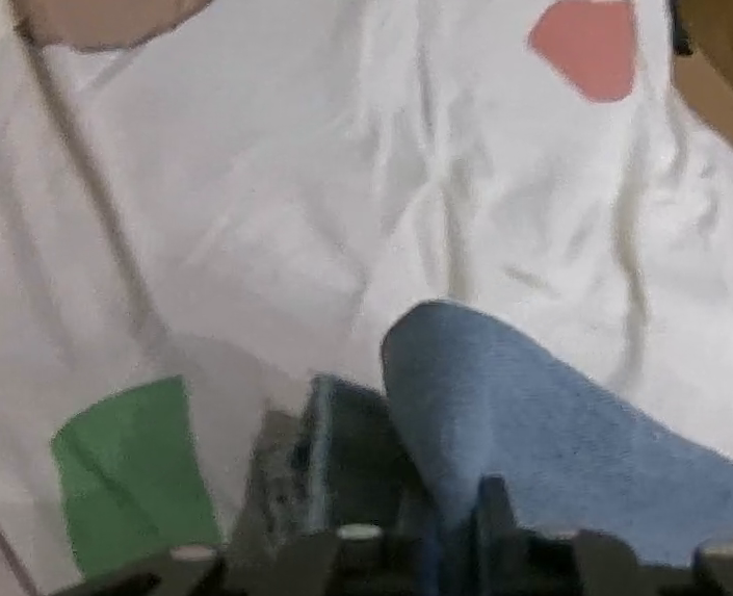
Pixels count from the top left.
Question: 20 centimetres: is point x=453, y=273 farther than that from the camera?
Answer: Yes

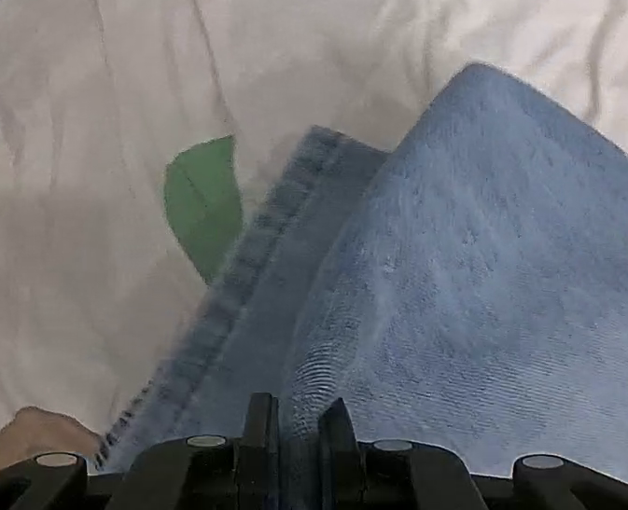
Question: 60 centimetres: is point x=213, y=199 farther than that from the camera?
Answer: No

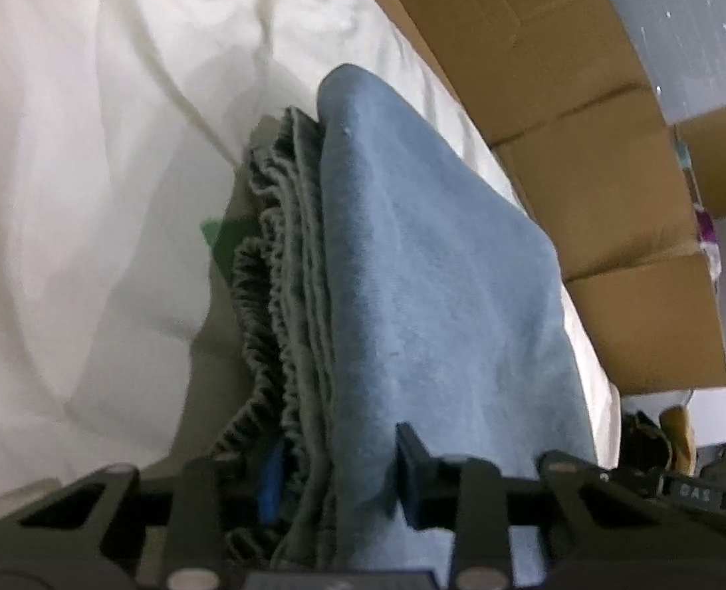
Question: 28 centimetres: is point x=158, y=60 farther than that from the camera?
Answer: No

